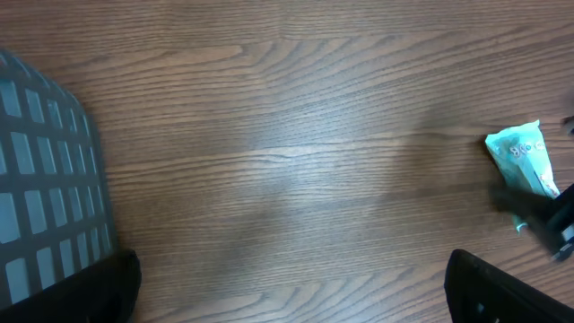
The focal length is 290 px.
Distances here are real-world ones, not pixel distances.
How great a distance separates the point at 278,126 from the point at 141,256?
8.22 inches

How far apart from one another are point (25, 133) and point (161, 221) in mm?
161

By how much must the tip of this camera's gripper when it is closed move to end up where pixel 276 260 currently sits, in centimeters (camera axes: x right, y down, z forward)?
(-1.3, 7.9, 23.8)

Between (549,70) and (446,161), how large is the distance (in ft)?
0.628

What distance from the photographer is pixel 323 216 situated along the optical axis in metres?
0.340

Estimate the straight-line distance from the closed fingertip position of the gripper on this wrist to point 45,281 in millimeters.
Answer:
175

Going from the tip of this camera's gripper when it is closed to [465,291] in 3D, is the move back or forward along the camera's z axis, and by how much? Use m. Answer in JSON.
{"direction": "back", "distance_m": 0.019}

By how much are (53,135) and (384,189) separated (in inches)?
12.82

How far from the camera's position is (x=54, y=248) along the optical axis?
0.193 m

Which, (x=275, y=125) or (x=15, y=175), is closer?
(x=15, y=175)

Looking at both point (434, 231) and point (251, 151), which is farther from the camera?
point (434, 231)

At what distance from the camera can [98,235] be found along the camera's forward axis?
0.863ft

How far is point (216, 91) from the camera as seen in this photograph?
0.330 meters

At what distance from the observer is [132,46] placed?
12.61 inches

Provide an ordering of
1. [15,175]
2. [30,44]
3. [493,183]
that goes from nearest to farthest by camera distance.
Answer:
1. [15,175]
2. [30,44]
3. [493,183]

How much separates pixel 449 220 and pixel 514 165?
10.0 cm

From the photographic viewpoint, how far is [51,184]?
20.4cm

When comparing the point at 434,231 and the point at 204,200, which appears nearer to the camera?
the point at 204,200

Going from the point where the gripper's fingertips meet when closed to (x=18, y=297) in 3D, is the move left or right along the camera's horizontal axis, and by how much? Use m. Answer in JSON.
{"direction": "left", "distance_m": 0.143}

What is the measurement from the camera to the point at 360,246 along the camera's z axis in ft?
1.132

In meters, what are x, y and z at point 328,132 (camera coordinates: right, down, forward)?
(0.047, -0.035, 0.344)

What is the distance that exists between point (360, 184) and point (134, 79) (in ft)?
0.928

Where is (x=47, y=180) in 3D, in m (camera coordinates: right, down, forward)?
(-0.167, 0.013, 0.199)

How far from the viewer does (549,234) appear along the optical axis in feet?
0.725

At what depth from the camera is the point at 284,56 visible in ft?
1.116

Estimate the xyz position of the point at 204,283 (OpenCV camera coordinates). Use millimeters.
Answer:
(-94, 135, 323)

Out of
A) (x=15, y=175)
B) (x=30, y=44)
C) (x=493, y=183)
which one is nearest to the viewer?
(x=15, y=175)
